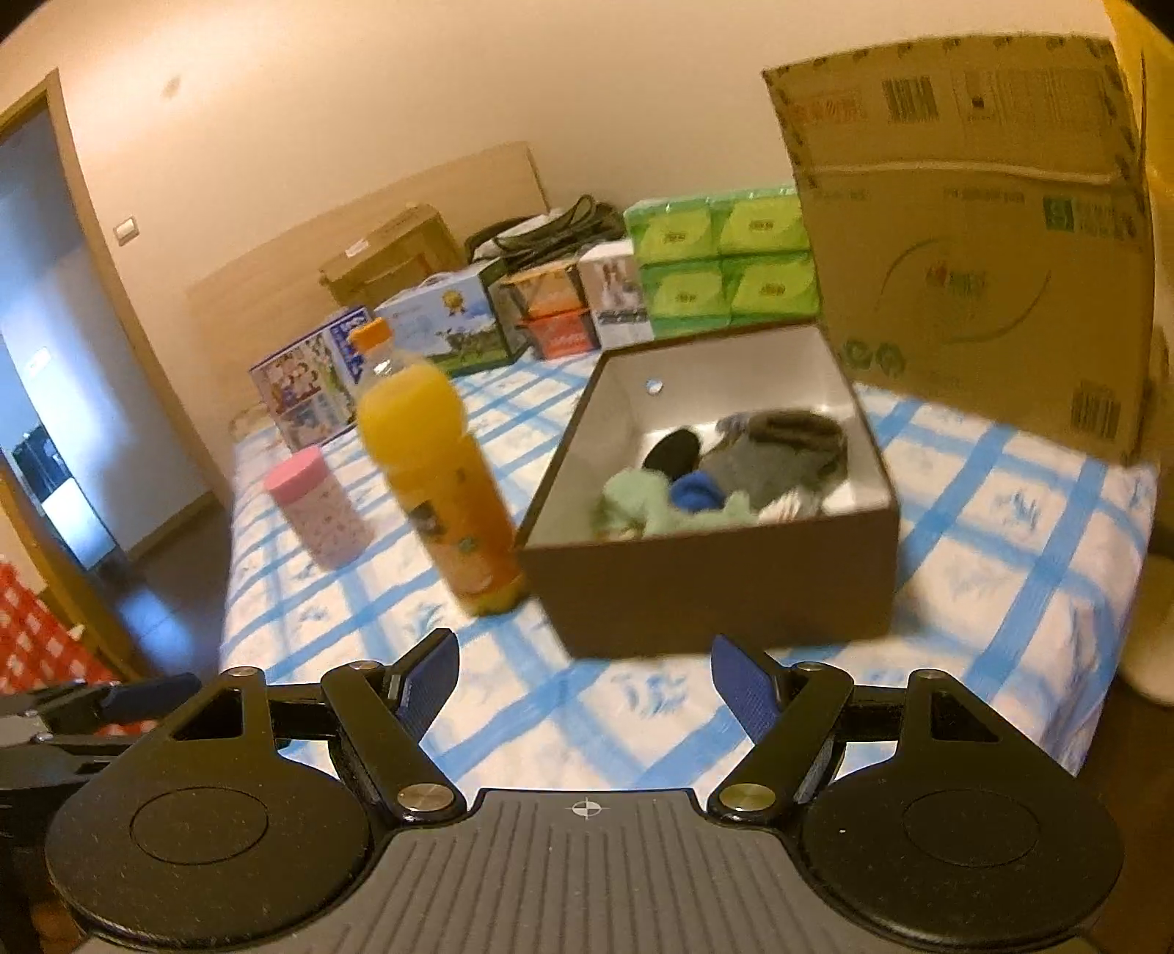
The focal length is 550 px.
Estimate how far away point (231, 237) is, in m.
1.385
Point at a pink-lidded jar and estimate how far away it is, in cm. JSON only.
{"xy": [318, 505], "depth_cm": 59.9}
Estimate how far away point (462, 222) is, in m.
1.749
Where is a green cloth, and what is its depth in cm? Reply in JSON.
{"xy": [637, 503], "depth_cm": 44.6}
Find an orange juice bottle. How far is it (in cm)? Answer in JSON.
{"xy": [439, 470], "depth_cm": 41.6}
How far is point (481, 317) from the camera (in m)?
1.010
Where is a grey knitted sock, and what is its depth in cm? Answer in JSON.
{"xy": [777, 454], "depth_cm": 43.8}
